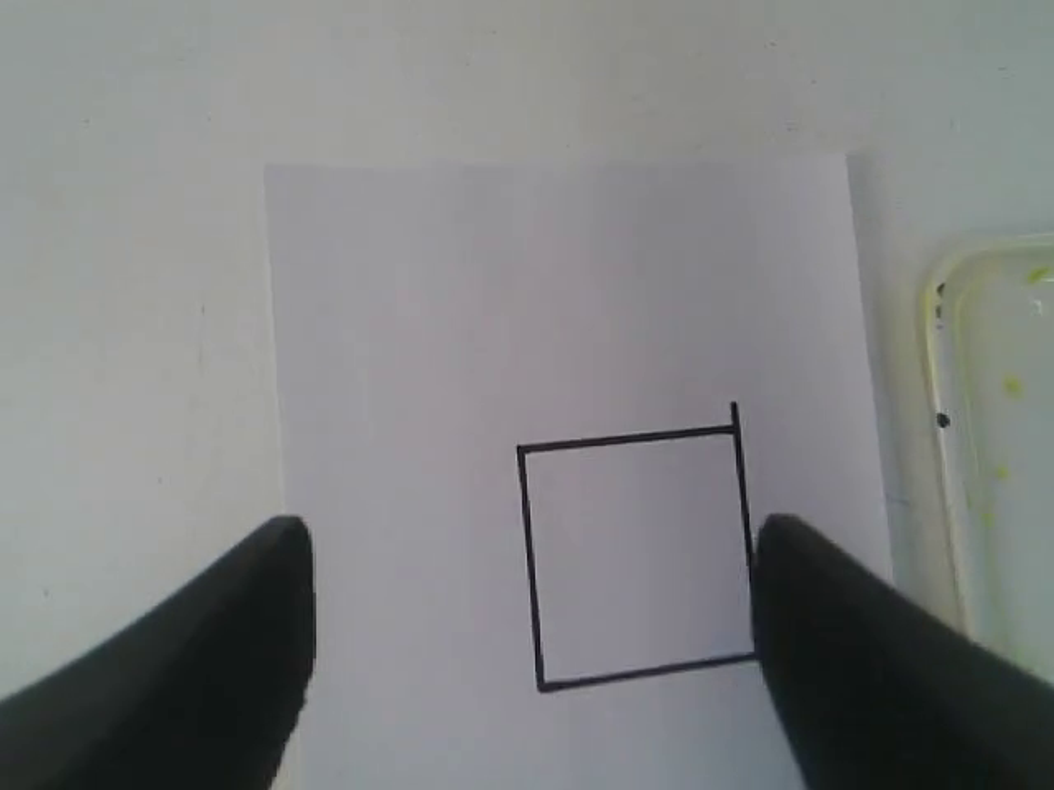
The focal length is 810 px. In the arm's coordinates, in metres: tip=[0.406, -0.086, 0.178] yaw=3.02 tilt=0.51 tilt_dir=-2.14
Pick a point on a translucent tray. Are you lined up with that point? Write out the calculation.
Translucent tray: at (990, 295)
Spot straight below the gripper: (415, 495)
Gap right in the picture: about 0.229 m
Gap up in the picture: about 0.077 m
Picture right, in the arm's axes = (cos(yaw), sin(yaw)) = (cos(3.02), sin(3.02)) = (-0.993, 0.121)
Picture up, in the arm's axes = (-sin(yaw), cos(yaw)) = (-0.121, -0.993)
Move = gap right * picture right + gap up * picture up = 0.229 * (-0.993, 0.121) + 0.077 * (-0.121, -0.993) = (-0.237, -0.049) m
Target = tip + move = (0.406, -0.086) + (-0.237, -0.049) = (0.169, -0.135) m
Length of the move = sqrt((-0.237)^2 + (-0.049)^2) = 0.242 m
Lined up (within 0.02 m)? 0.242 >= 0.02, so no
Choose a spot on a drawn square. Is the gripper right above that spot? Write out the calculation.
Drawn square: at (634, 519)
Spot straight below the gripper: (415, 495)
Gap right in the picture: about 0.079 m
Gap up in the picture: about -0.010 m
Picture right, in the arm's axes = (cos(yaw), sin(yaw)) = (cos(3.02), sin(3.02)) = (-0.993, 0.121)
Picture up, in the arm's axes = (-sin(yaw), cos(yaw)) = (-0.121, -0.993)
Move = gap right * picture right + gap up * picture up = 0.079 * (-0.993, 0.121) + (-0.010) * (-0.121, -0.993) = (-0.077, 0.019) m
Target = tip + move = (0.406, -0.086) + (-0.077, 0.019) = (0.329, -0.067) m
Length of the move = sqrt((-0.077)^2 + 0.019^2) = 0.079 m
Lined up (within 0.02 m)? 0.079 >= 0.02, so no
